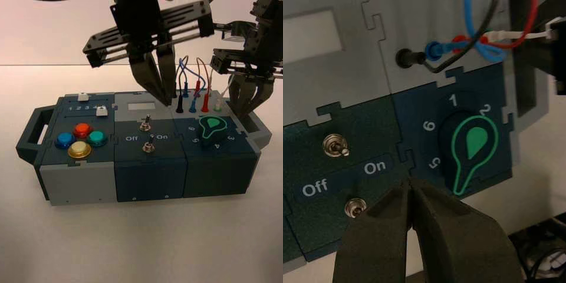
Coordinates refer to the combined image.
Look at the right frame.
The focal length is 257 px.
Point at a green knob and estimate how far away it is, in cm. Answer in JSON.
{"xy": [468, 144], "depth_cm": 19.3}
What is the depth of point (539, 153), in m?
0.37
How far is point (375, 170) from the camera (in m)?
0.20
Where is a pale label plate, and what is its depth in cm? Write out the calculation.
Position in the image: (296, 36)
Endpoints: (290, 16), (302, 60)
Span in pixels = √((302 - 290)² + (60 - 16)²) = 46 px
Physical span ≈ 2.7 cm
Distance from the camera = focal length · physical span / span in pixels = 257 · 2.7 / 46 = 15.1 cm
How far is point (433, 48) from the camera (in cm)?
18.3
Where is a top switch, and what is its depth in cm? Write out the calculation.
Position in the image: (336, 145)
Endpoints: (322, 145), (348, 145)
Span in pixels = 348 - 322 = 26 px
Physical span ≈ 1.8 cm
Distance from the camera = focal length · physical span / span in pixels = 257 · 1.8 / 26 = 17.8 cm
